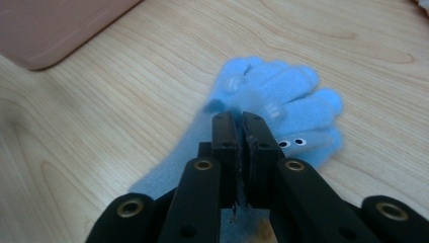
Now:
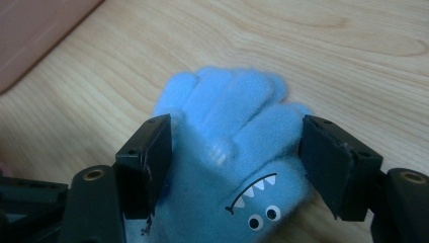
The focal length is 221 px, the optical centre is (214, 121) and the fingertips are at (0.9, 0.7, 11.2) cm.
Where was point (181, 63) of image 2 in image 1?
[224, 54]
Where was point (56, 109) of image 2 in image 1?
[107, 84]
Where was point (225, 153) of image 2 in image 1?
[278, 111]
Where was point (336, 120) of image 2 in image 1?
[351, 104]
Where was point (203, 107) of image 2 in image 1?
[261, 79]
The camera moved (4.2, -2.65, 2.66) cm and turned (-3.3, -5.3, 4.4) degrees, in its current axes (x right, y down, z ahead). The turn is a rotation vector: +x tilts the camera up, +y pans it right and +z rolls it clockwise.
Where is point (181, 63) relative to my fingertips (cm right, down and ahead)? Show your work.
In image 1: (224, 54)
Lens distortion: small
Corrected for the turn = (224, 54) rotated by (3.3, 5.3, -4.4) degrees = (239, 38)
Disparity in x = 239 - 181 = 58 px
Pixels from centre = 239 - 214 = 25 px
Depth = (focal length * move right - pixels from centre * move ahead) / disparity = (221 * 4.2 - 25 * 2.66) / 58 = (928.2 - 66.5) / 58 = 861.7 / 58 = 14.9 cm
Right of the camera = (x - centre x) * depth / focal length = (181 - 214) * 14.9 / 221 = -2.2 cm
Down from the camera = (y - centre y) * depth / focal length = (63 - 121) * 14.9 / 221 = -3.9 cm
From the fingertips = (right, down, depth) - fingertips = (-2.2, -3.9, 14.9) - (0.9, 0.7, 11.2) = (-3.1, -4.6, 3.7) cm
Between the fingers? no
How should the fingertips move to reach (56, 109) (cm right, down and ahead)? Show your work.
In image 1: (107, 84)
Lens distortion: small
Corrected for the turn = (107, 84) rotated by (3.3, 5.3, -4.4) degrees = (127, 80)
Disparity in x = 127 - 56 = 71 px
Pixels from centre = 127 - 214 = -87 px
Depth = (focal length * move right - pixels from centre * move ahead) / disparity = (221 * 4.2 - (-87) * 2.66) / 71 = (928.2 - (-231.42)) / 71 = 1159.62 / 71 = 16.3 cm
Right of the camera: about -11.8 cm
Down from the camera: about -0.8 cm
From the fingertips = (right, down, depth) - fingertips = (-11.8, -0.8, 16.3) - (0.9, 0.7, 11.2) = (-12.7, -1.5, 5.1) cm
Between the fingers? no
